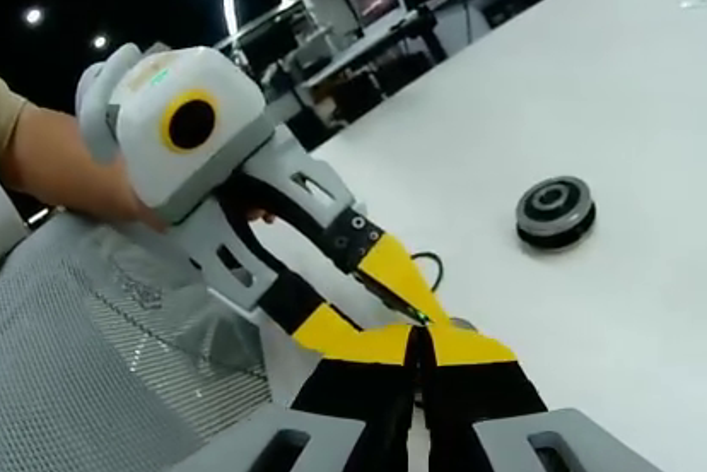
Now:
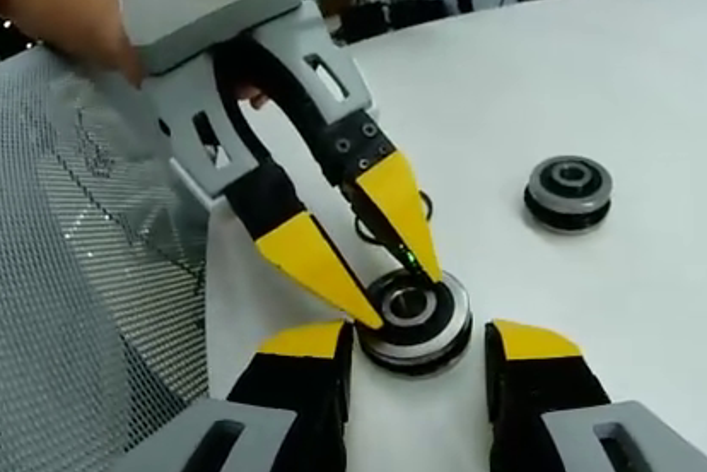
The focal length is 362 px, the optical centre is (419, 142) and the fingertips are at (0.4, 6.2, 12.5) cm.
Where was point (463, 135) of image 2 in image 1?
[456, 188]
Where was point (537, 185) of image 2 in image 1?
[523, 217]
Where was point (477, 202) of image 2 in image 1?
[478, 244]
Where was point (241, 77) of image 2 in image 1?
[247, 204]
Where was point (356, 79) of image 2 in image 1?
[337, 183]
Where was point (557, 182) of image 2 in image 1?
[539, 209]
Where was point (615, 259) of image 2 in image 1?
[608, 258]
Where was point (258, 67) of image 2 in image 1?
[256, 195]
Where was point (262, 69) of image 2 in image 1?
[259, 195]
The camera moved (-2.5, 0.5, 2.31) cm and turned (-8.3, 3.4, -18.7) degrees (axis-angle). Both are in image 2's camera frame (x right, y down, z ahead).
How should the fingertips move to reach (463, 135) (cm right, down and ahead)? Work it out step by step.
Same point in image 1: (456, 188)
Lens distortion: small
Corrected for the turn = (456, 188) rotated by (8.3, -3.4, 18.7) degrees = (426, 142)
Parallax in x = 426 - 463 = -37 px
Pixels from centre = 426 - 419 = 7 px
Depth = (focal length * move right - pixels from centre * move ahead) / parallax = (362 * (-2.5) - 7 * 2.31) / (-37) = (-905 - 16.17) / (-37) = -921.17 / (-37) = 24.9 cm
Right of the camera = (x - centre x) * depth / focal length = (463 - 419) * 24.9 / 362 = 3.0 cm
Down from the camera = (y - centre y) * depth / focal length = (135 - 142) * 24.9 / 362 = -0.5 cm
From the fingertips = (right, down, depth) - fingertips = (3.0, -0.5, 24.9) - (0.4, 6.2, 12.5) = (2.6, -6.7, 12.4) cm
Between the fingers? no
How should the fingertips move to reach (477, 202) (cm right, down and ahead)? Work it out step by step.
Same point in image 1: (478, 244)
Lens distortion: small
Corrected for the turn = (478, 244) rotated by (8.3, -3.4, 18.7) degrees = (429, 199)
Parallax in x = 429 - 477 = -48 px
Pixels from centre = 429 - 419 = 10 px
Depth = (focal length * move right - pixels from centre * move ahead) / parallax = (362 * (-2.5) - 10 * 2.31) / (-48) = (-905 - 23.1) / (-48) = -928.1 / (-48) = 19.3 cm
Right of the camera = (x - centre x) * depth / focal length = (477 - 419) * 19.3 / 362 = 3.1 cm
Down from the camera = (y - centre y) * depth / focal length = (202 - 142) * 19.3 / 362 = 3.2 cm
From the fingertips = (right, down, depth) - fingertips = (3.1, 3.2, 19.3) - (0.4, 6.2, 12.5) = (2.7, -3.0, 6.8) cm
Between the fingers? no
